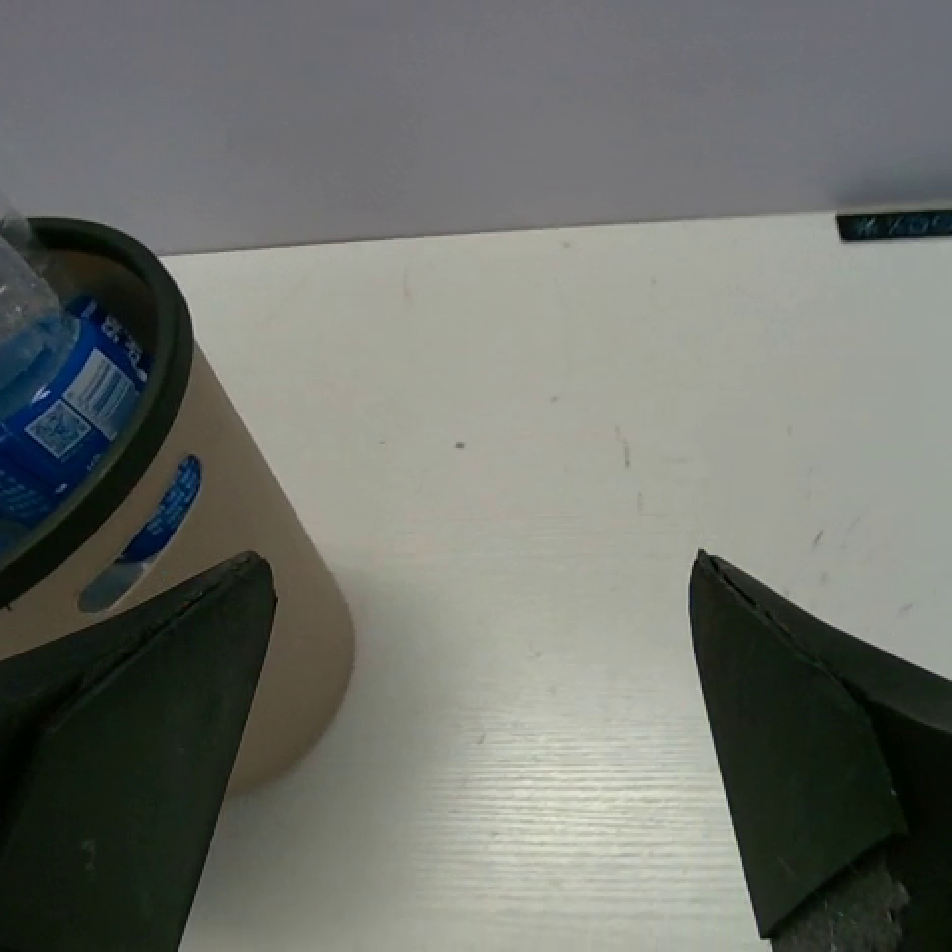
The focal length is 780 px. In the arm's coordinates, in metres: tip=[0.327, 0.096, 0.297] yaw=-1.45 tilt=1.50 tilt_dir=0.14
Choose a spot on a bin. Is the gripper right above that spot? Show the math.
Bin: pixel (20, 603)
Where the gripper would land: (599, 851)
Gap right in the picture ≈ -0.145 m
Gap up in the picture ≈ 0.027 m
Picture right, in the arm's axes = (cos(yaw), sin(yaw)) = (cos(-1.45), sin(-1.45)) = (0.121, -0.993)
Picture up, in the arm's axes = (-sin(yaw), cos(yaw)) = (0.993, 0.121)
Move = gap right * picture right + gap up * picture up = -0.145 * (0.121, -0.993) + 0.027 * (0.993, 0.121) = (0.009, 0.147) m
Goal = tip + move = (0.327, 0.096) + (0.009, 0.147) = (0.336, 0.243) m
Length of the move = sqrt(0.009^2 + 0.147^2) = 0.147 m
Lined up (within 0.02 m)? 0.147 >= 0.02, so no
